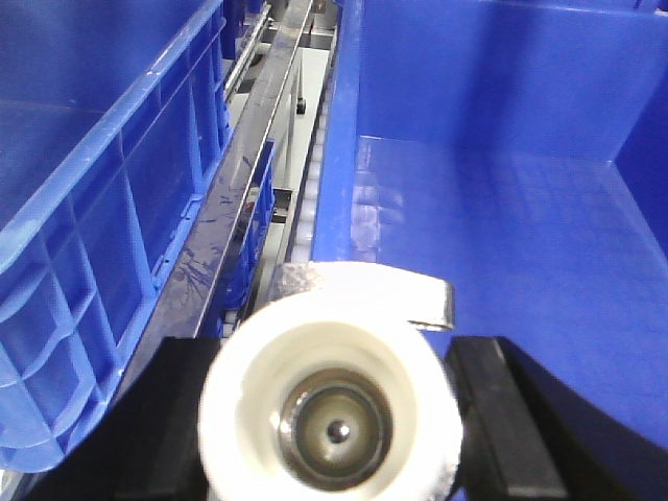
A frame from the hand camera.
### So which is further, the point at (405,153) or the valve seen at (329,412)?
The point at (405,153) is further away.

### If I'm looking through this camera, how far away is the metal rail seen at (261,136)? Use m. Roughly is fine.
Roughly 0.54 meters.

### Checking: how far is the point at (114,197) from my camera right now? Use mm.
It's 301 millimeters away.

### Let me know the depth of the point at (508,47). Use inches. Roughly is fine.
20 inches or so.

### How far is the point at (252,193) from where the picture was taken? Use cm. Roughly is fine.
I'd say 48 centimeters.

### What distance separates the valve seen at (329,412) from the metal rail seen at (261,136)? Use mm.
Roughly 466 millimeters.

